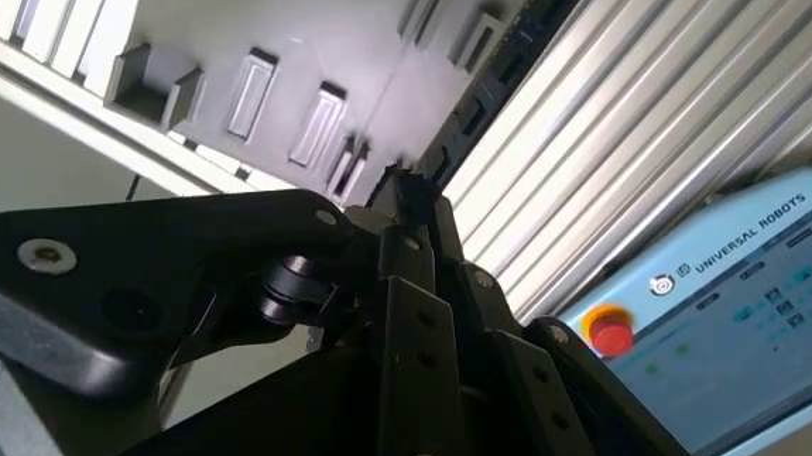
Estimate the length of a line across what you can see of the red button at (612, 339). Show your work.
Real size: about 2.9 cm
Edge pixels: (605, 316), (618, 355)
Apparent size = sqrt((618 - 605)^2 + (355 - 316)^2) = 41 px
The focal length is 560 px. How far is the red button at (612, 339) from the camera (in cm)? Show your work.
Depth = focal length * real size / apparent size = 560 * 2.9 / 41 = 39.6 cm
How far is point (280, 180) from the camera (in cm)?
39.0
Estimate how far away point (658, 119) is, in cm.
36.9
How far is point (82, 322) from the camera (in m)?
0.065
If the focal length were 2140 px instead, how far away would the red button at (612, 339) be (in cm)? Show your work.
Depth = focal length * real size / apparent size = 2140 * 2.9 / 41 = 151.4 cm
